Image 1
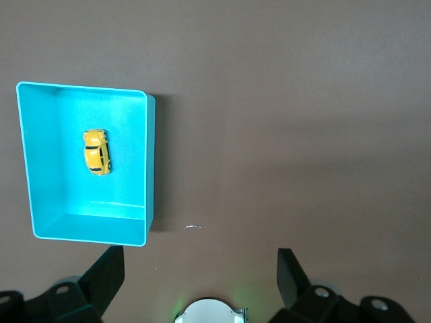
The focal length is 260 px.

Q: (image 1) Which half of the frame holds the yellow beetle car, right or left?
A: left
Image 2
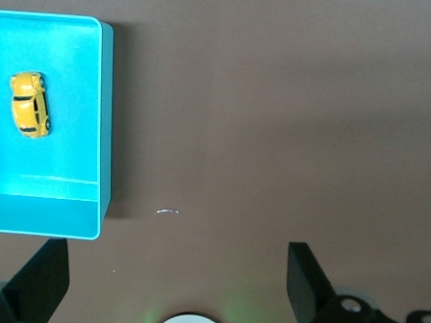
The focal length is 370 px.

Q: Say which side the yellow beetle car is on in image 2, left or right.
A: left
